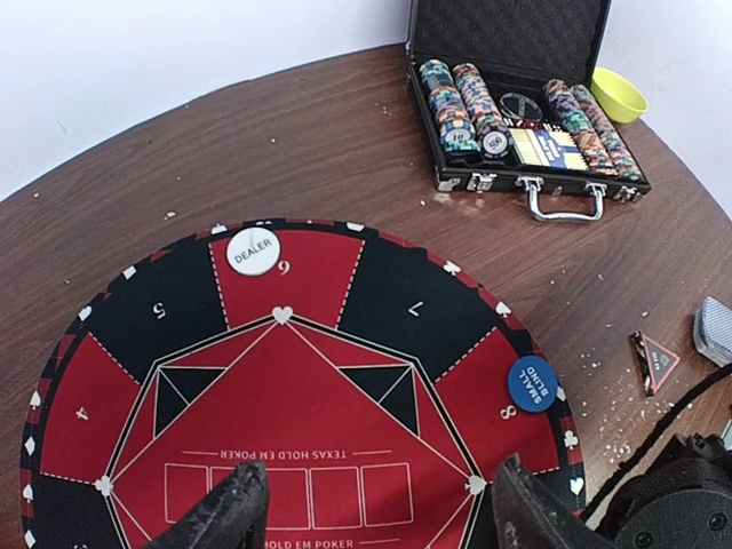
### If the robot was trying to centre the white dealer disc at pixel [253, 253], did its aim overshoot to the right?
Yes

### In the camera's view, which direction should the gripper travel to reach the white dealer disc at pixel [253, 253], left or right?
Left

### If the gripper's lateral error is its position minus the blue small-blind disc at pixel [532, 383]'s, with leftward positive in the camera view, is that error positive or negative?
Positive

